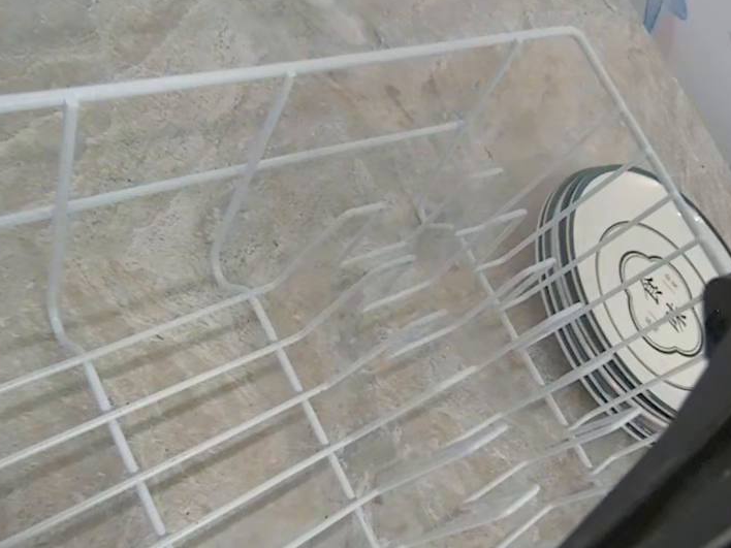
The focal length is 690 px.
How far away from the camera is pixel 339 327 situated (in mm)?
369

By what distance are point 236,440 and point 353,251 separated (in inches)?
5.10

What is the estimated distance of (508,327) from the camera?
0.426 meters

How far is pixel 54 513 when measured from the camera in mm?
261

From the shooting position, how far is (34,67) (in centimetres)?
34.6

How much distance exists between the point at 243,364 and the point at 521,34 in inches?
8.26

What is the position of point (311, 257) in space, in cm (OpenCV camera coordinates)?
(-3.0, -0.7, 38.0)

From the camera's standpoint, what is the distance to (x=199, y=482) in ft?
0.968

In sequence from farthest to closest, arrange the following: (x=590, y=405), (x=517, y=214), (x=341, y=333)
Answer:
(x=517, y=214)
(x=590, y=405)
(x=341, y=333)

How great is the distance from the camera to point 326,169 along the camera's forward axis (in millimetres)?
414

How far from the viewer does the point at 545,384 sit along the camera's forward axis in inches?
16.20

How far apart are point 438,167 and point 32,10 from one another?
0.245m

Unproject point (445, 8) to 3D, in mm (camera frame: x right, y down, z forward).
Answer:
(60, -187, 551)

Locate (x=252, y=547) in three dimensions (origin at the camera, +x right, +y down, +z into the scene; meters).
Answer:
(-0.050, 0.113, 0.294)

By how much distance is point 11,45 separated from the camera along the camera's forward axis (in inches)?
13.60

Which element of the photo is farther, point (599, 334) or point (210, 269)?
point (599, 334)

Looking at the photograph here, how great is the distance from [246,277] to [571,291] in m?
0.195

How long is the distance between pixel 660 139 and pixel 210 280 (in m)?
0.460

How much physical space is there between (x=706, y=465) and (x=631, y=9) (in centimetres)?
68.0

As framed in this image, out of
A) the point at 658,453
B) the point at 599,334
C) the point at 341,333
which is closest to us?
the point at 658,453

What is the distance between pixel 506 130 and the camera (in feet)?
1.712

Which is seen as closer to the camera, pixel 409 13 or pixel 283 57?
pixel 283 57
